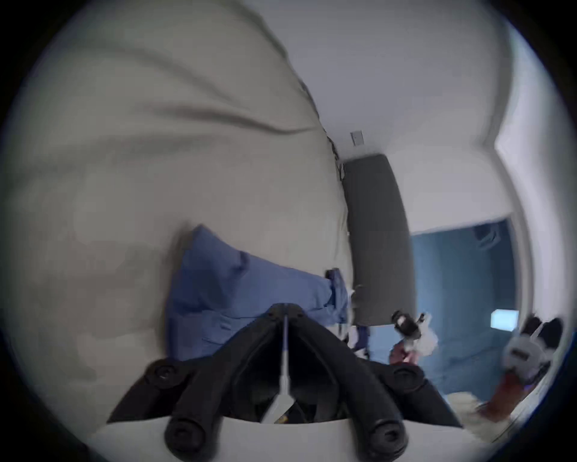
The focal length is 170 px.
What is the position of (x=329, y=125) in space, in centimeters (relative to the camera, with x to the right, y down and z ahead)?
(33.9, -87.6, 121.2)

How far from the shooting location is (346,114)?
1081 millimetres

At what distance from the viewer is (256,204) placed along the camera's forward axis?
0.827 feet

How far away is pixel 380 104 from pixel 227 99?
133.3 centimetres

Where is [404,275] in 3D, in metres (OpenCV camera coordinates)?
(0.845, 0.318, 1.046)

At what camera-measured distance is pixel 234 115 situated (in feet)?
0.669

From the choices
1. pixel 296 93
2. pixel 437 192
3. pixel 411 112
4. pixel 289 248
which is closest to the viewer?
pixel 289 248

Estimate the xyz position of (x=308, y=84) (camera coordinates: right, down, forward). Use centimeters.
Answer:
(13.4, -99.6, 87.7)

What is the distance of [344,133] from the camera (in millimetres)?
1274

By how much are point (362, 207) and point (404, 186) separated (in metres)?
0.498

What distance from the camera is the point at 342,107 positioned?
40.59 inches

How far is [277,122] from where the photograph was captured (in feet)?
1.183

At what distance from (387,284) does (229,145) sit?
1.284 m

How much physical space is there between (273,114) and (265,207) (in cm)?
24.6

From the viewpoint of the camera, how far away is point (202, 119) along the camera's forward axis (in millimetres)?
148

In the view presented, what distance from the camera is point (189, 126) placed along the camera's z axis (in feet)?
0.441

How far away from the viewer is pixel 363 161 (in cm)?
149.4

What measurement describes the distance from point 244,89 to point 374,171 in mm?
1509

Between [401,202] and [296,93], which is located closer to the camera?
[296,93]

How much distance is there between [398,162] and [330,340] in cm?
187.9

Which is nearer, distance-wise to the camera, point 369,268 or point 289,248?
point 289,248

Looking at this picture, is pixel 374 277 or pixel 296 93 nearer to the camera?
pixel 296 93

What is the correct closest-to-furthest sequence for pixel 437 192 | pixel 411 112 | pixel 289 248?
1. pixel 289 248
2. pixel 411 112
3. pixel 437 192
